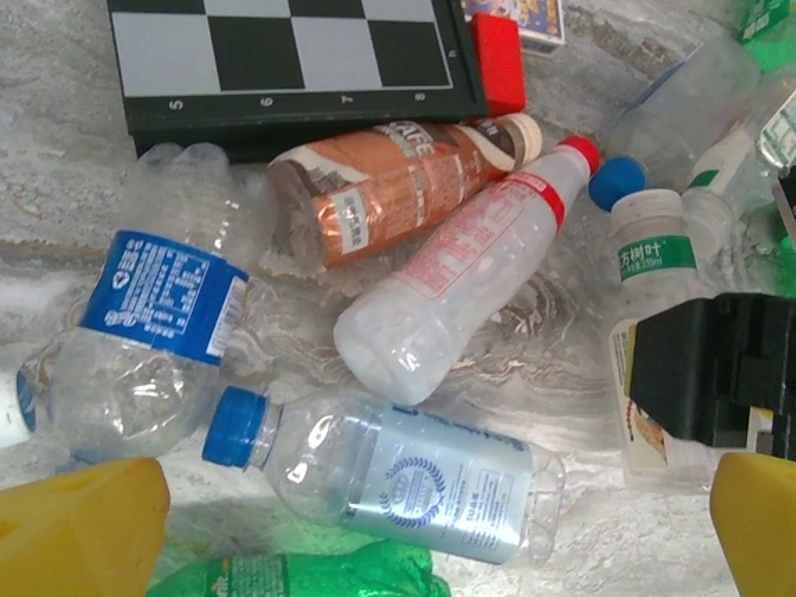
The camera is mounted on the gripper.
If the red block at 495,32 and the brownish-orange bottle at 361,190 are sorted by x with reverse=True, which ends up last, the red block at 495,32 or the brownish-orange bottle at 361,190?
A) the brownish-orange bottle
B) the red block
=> A
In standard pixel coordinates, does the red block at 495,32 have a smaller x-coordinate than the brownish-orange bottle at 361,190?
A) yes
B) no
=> B
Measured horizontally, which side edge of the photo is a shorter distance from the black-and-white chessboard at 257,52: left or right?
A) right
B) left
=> B
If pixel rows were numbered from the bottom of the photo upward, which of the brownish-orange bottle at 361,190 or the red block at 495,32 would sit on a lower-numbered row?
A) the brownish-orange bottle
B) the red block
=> A
